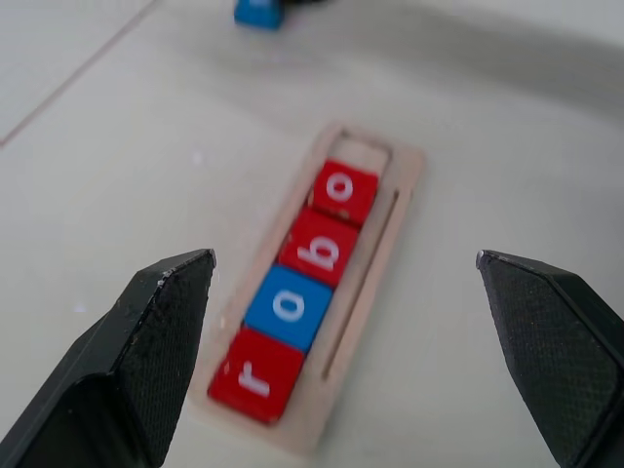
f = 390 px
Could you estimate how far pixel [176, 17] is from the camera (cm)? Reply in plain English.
The estimated depth of pixel [176, 17] from the camera is 24.7 centimetres.
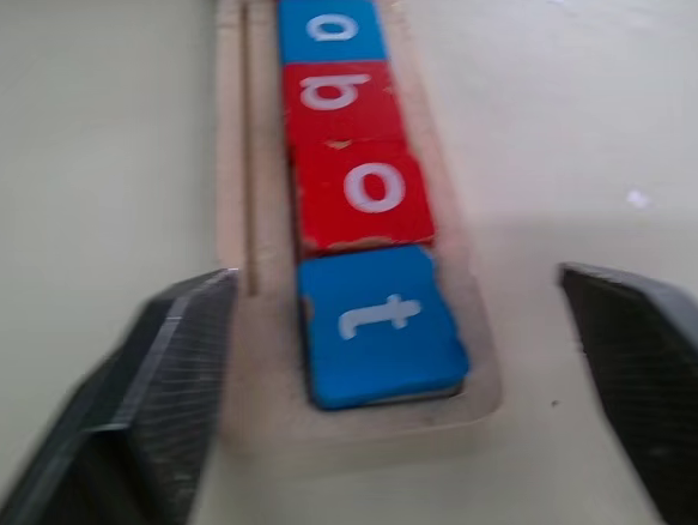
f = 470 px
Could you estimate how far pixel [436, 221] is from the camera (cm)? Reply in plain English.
The estimated depth of pixel [436, 221] from the camera is 11.4 centimetres.
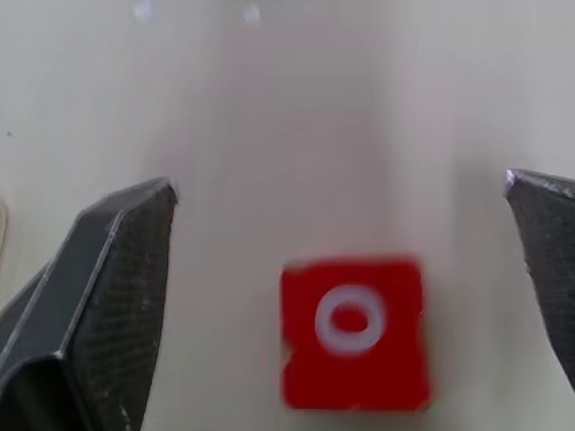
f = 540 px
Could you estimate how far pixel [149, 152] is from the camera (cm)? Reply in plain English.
The estimated depth of pixel [149, 152] from the camera is 14.5 centimetres.
